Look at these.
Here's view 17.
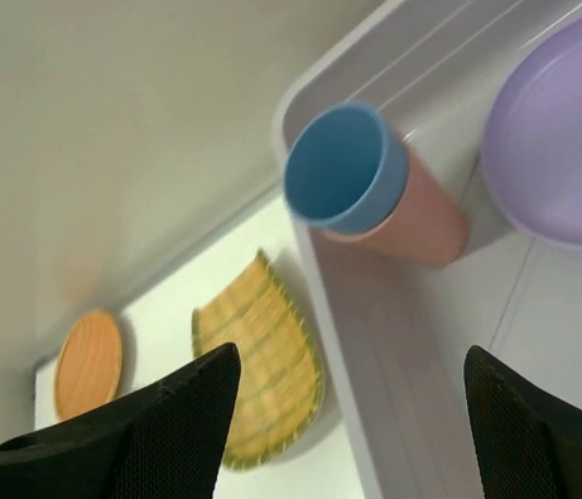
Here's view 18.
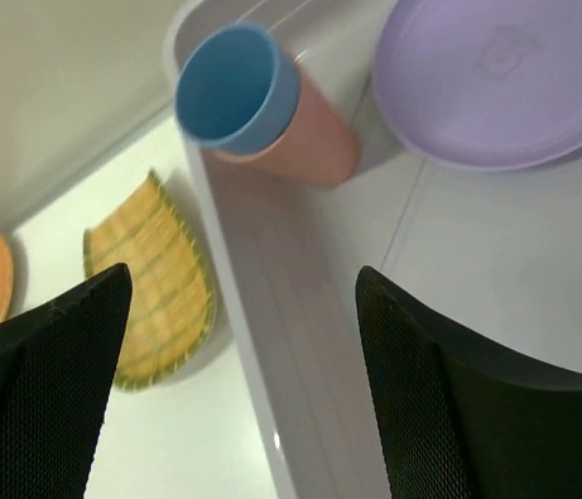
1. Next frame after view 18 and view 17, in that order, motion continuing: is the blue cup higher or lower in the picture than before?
lower
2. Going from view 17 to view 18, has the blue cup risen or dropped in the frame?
risen
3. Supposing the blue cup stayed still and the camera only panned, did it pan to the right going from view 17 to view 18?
yes
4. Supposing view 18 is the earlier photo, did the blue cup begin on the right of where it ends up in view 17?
no
